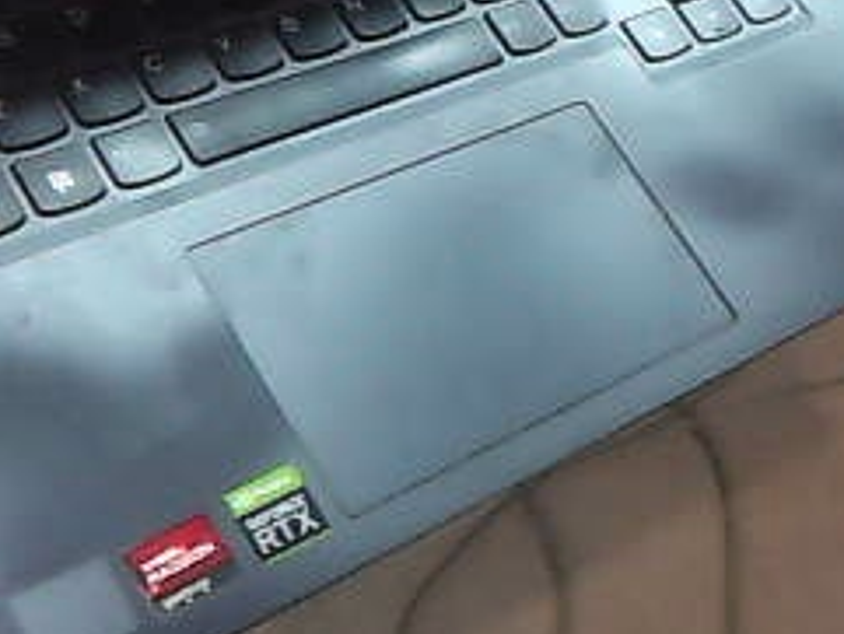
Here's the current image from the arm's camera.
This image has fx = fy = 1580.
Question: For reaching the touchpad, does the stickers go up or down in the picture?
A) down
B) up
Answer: B)

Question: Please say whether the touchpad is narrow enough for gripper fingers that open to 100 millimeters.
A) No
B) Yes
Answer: B)

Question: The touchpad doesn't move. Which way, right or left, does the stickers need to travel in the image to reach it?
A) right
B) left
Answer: A)

